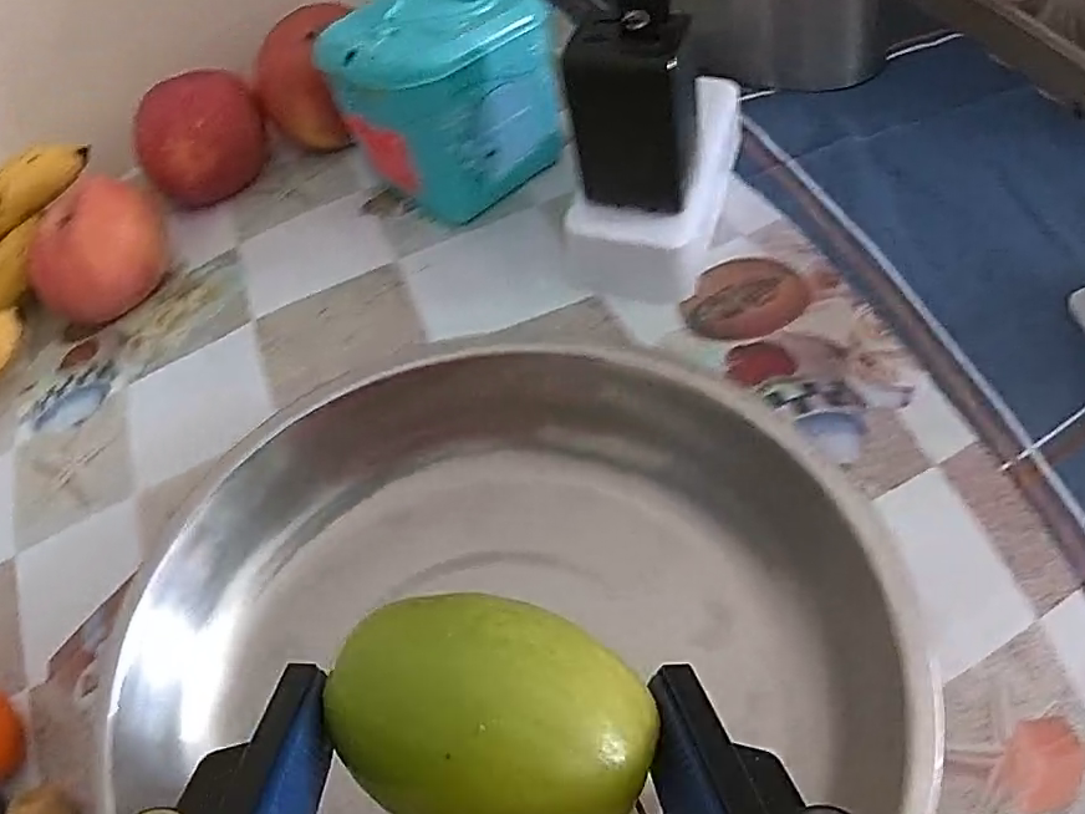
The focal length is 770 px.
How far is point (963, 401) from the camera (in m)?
0.225
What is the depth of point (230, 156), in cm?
34.6
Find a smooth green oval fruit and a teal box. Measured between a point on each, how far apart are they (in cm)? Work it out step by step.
Smooth green oval fruit: at (488, 723), depth ≈ 9.5 cm
Teal box: at (439, 77), depth ≈ 25.0 cm
Difference across the image ≈ 18.1 cm
Depth difference = 25.0 - 9.5 = 15.5 cm
Distance = √(difference across the image² + depth difference²) = √(18.1² + 15.5²) = 23.8 cm
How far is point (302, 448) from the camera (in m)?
0.243
